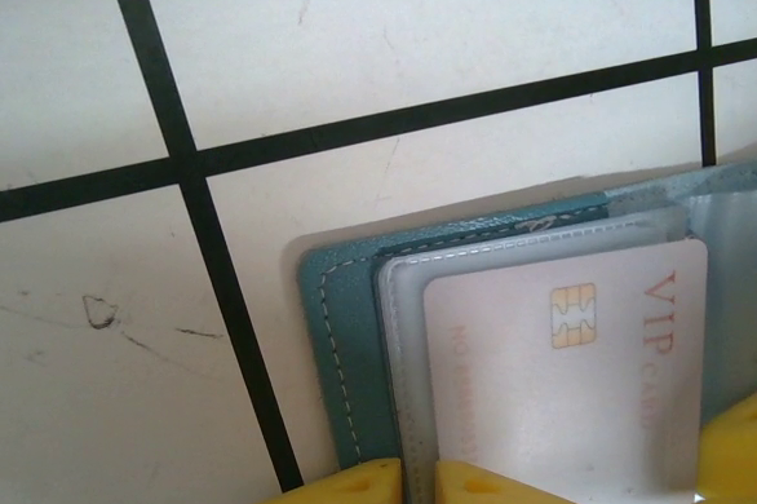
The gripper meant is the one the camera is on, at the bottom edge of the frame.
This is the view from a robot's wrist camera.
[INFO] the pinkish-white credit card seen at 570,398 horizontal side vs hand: right
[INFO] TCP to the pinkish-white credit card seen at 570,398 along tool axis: 0.3 inches
